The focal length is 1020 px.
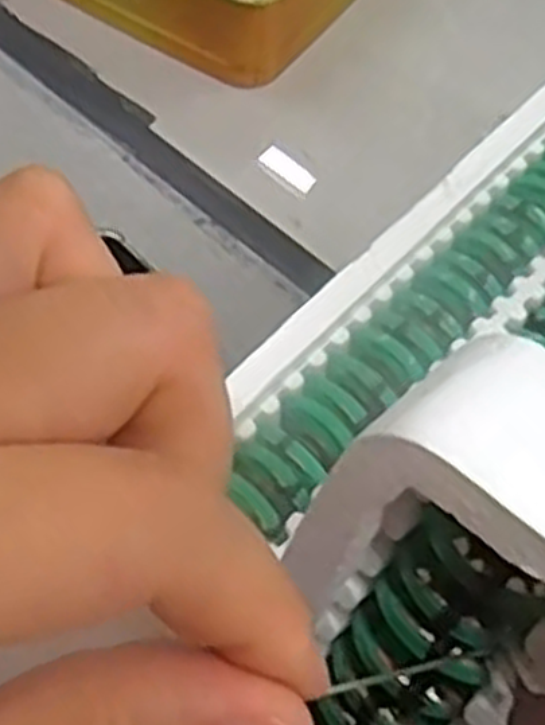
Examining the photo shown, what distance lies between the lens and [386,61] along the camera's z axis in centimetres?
52.7

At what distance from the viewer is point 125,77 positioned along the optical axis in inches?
20.03

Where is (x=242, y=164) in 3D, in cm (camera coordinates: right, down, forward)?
(-1.4, -9.6, 49.0)

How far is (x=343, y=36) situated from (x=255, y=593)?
46.0 cm

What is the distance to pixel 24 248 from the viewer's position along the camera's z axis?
0.411ft

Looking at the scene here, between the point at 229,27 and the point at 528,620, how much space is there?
0.386 meters

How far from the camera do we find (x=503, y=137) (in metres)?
0.339

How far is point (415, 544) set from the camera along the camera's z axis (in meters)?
0.174

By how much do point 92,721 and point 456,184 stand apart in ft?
0.789

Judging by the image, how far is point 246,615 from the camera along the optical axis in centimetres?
12.3

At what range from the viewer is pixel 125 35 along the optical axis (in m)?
0.524

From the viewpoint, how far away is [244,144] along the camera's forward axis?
1.624 feet

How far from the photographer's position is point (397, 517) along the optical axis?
16.9 cm

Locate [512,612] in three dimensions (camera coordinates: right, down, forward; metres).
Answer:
(0.036, 0.037, 0.165)

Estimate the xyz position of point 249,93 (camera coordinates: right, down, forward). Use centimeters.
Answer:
(-1.1, -13.8, 51.0)
